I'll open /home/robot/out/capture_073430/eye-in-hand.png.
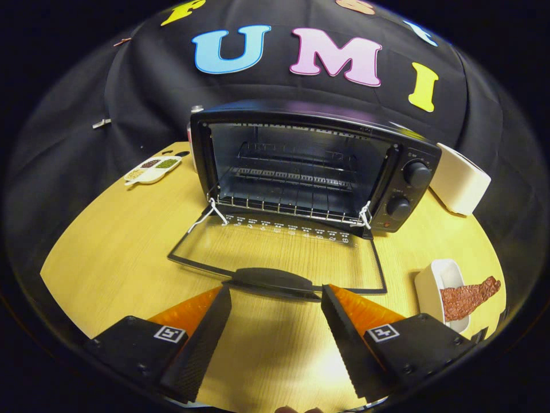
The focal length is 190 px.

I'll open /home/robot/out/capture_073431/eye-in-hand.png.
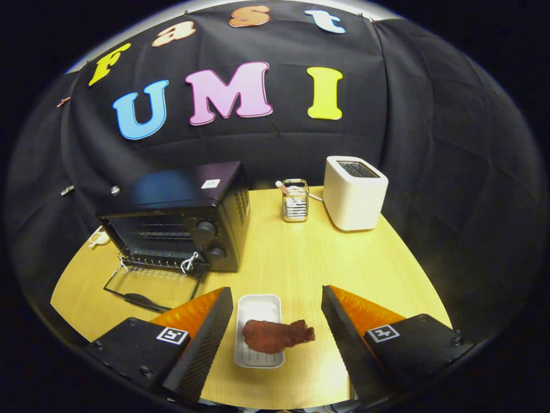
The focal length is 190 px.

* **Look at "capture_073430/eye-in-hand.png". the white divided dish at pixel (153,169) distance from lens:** 45.0 cm.
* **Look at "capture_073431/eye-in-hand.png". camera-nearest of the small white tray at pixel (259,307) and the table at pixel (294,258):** The small white tray.
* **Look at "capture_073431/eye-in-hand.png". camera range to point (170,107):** 61.9 cm.
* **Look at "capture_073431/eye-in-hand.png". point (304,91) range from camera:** 65.4 cm.
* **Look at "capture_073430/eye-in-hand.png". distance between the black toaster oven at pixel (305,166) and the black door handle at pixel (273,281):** 26.3 cm.
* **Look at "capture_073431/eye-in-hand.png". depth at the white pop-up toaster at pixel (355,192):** 39.2 cm.
